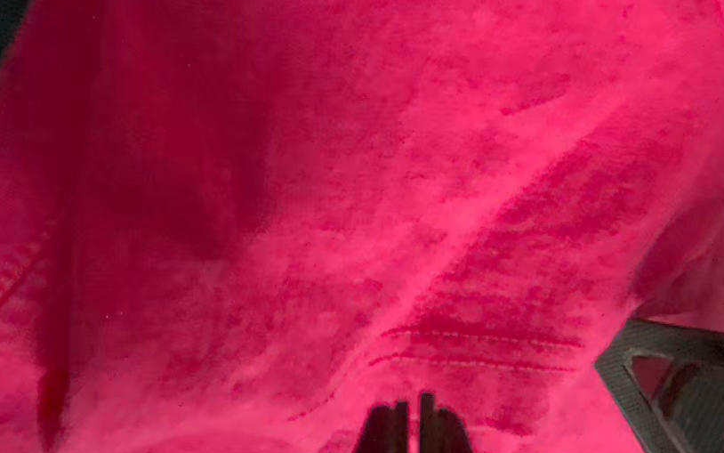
Which of these two is further from the camera: the spot at pixel (9, 198), the spot at pixel (568, 175)? the spot at pixel (568, 175)
How far away does the spot at pixel (39, 365) sit from the point where this was shot? 119 mm
Report the depth value at the spot at pixel (123, 304). 115 mm
What's the distance to the spot at pixel (36, 97) from the camera position? 101 mm
Check whether the distance from the camera to the spot at pixel (467, 117) exceeds 200 mm. (Y/N) N
